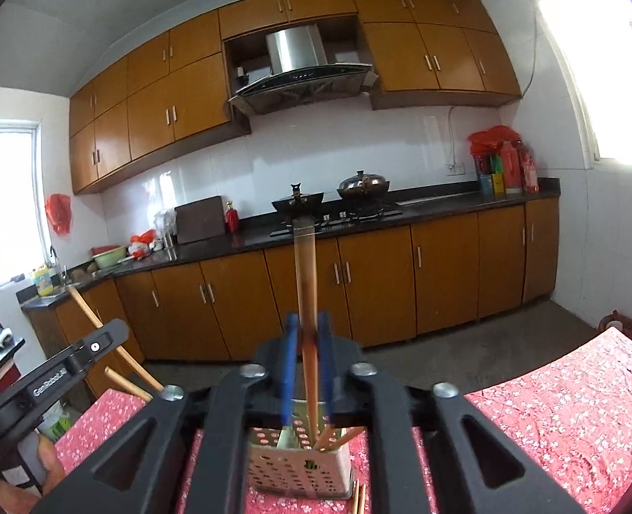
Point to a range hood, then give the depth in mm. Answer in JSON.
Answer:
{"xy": [299, 73], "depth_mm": 1175}

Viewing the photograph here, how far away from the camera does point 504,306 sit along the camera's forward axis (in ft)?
4.391

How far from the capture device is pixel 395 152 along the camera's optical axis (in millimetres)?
1675

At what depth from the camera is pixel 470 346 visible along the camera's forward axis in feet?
4.070

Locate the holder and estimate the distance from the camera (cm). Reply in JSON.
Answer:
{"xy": [304, 467], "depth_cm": 19.5}

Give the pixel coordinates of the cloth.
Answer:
[565, 420]

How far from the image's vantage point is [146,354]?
1.553 meters

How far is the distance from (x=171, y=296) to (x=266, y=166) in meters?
1.068

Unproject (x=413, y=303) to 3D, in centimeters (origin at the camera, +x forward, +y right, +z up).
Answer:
(135.3, 53.1, -25.1)

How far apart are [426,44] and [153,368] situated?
9.384ft

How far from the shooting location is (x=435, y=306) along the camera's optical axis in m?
1.354

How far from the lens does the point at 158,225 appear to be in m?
1.762

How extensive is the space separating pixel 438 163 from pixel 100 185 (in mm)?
2663

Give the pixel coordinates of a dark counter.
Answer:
(436, 204)

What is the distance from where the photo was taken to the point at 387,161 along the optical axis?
1.692 meters

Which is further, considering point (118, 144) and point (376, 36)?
point (118, 144)

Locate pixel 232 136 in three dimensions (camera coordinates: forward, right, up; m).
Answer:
(1.635, -0.576, 0.835)

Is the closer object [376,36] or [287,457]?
[287,457]

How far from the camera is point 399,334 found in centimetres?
141.2

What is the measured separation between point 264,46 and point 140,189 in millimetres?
1504

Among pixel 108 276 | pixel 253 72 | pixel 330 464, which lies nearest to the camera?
pixel 330 464
